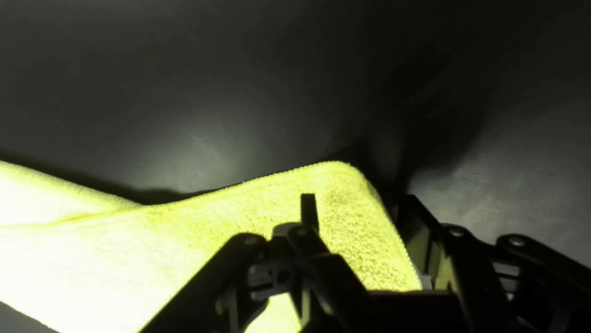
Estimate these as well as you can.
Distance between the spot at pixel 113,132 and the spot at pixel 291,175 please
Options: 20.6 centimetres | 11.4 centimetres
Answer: 11.4 centimetres
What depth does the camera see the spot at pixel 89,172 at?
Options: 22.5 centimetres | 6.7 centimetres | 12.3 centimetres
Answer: 22.5 centimetres
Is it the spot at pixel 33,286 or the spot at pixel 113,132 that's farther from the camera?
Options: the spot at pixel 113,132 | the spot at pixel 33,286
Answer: the spot at pixel 33,286
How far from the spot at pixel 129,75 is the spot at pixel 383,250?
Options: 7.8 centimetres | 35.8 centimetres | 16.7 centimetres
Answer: 16.7 centimetres
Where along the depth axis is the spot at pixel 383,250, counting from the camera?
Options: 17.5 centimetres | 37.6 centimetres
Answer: 17.5 centimetres
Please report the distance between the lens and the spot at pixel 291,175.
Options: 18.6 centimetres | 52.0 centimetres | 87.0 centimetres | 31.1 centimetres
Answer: 18.6 centimetres
